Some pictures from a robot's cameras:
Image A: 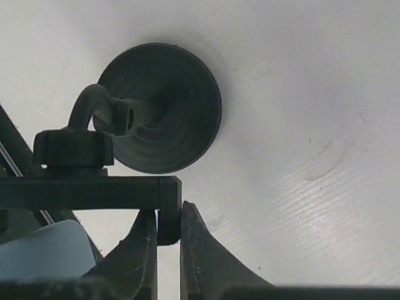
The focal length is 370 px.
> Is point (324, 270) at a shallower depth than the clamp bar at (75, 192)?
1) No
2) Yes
1
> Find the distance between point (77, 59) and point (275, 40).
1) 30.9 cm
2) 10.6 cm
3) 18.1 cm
3
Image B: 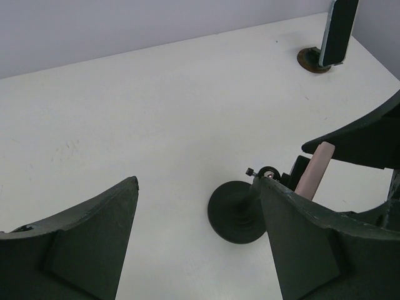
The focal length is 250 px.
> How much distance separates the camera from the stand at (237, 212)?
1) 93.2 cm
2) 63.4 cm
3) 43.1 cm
3
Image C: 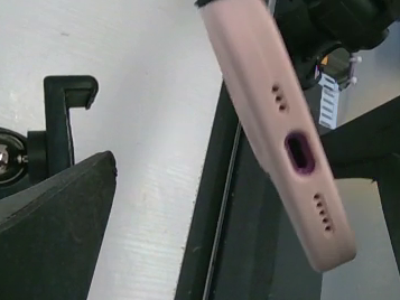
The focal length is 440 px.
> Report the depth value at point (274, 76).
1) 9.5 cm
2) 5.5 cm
1
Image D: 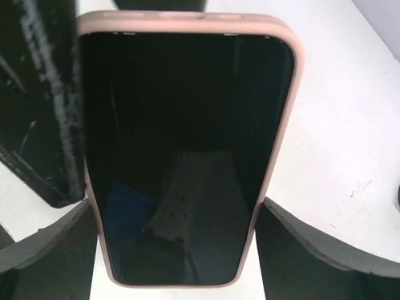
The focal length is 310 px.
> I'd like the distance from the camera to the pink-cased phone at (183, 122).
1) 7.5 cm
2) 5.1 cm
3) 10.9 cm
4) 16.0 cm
3
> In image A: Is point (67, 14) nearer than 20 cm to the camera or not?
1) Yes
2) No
2
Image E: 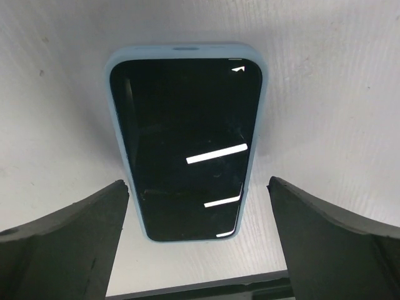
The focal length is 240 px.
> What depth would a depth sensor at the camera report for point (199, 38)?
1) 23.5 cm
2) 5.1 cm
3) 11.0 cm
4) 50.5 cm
3
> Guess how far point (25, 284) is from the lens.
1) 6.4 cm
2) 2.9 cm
1
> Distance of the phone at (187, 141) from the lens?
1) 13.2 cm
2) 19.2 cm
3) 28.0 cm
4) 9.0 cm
1
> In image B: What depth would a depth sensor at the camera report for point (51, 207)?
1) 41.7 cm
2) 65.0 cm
1
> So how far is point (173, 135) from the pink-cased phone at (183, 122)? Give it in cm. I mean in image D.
0.6 cm
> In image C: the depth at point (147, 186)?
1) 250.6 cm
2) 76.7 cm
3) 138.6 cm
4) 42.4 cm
4
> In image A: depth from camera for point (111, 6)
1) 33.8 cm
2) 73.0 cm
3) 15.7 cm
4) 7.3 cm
1
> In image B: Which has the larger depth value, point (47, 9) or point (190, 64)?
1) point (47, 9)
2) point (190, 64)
2
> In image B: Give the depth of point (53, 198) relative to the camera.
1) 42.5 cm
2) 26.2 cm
1
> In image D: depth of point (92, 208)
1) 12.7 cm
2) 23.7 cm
1
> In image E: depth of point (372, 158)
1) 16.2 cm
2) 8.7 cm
1
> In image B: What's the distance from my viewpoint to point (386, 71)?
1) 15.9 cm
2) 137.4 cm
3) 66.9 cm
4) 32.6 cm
3
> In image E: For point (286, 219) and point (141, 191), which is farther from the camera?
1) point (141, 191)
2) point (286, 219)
1
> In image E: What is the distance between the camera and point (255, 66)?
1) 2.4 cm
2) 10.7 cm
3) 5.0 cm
2
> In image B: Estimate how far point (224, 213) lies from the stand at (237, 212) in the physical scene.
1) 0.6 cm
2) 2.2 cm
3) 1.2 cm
2
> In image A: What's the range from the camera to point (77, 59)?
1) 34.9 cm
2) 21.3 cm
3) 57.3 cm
1
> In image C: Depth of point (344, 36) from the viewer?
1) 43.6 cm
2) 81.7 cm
1
